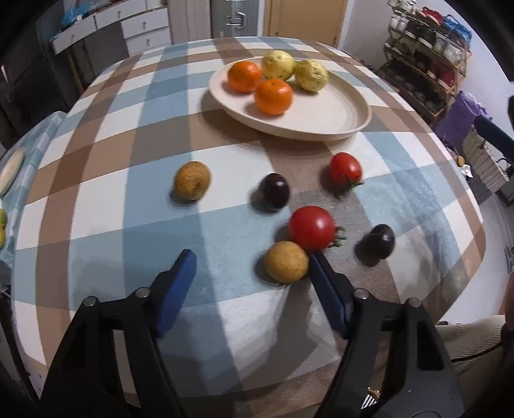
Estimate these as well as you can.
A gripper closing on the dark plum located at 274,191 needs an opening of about 2.2 centimetres.
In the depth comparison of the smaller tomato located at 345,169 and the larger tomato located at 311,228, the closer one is the larger tomato.
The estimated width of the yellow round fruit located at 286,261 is 2.5 centimetres.
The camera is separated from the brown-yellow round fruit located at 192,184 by 13.1 centimetres.
